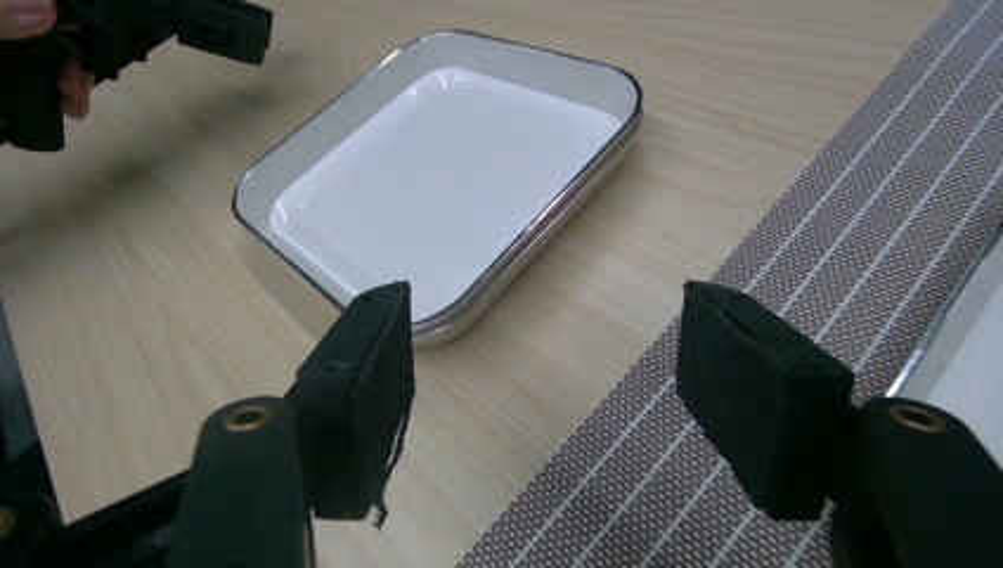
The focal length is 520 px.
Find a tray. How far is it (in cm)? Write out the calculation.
Position in the image: (460, 166)
Endpoints: (320, 291), (542, 51)
Apparent size = sqrt((542 - 320)**2 + (291 - 51)**2) = 327 px
Real size ~ 15.3 cm
Depth = focal length * real size / apparent size = 520 * 15.3 / 327 = 24.3 cm
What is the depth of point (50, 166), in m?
0.364
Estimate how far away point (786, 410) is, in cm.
6.9
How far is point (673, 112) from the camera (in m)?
0.234
